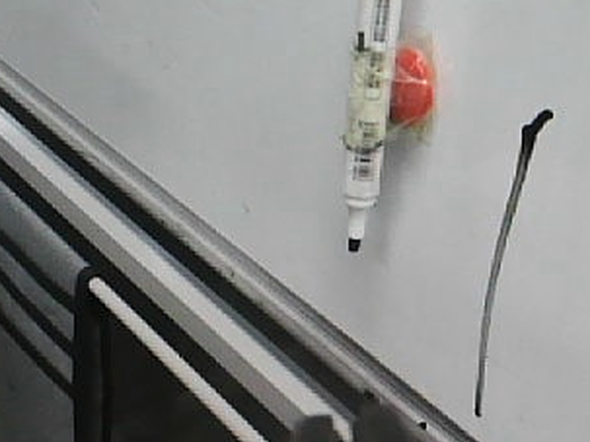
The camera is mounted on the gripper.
Query: How far back from the lens is pixel (380, 100) (inches)? Round it. Just the number.
Result: 13
Query: How far back from the lens is pixel (423, 39) (inches)? Round it. Just the number.
Result: 13
Query: How far back from the lens is pixel (478, 242) (inches)? Round it. Just the number.
Result: 14
Query: How far back from the lens is pixel (141, 199) (inches)? Round it. Just the number.
Result: 21
Query: How far back from the lens is pixel (310, 199) (inches)? Round it. Just the number.
Result: 16
Query: How far back from the lens is pixel (295, 370) (inches)? Round it. Just the number.
Result: 19
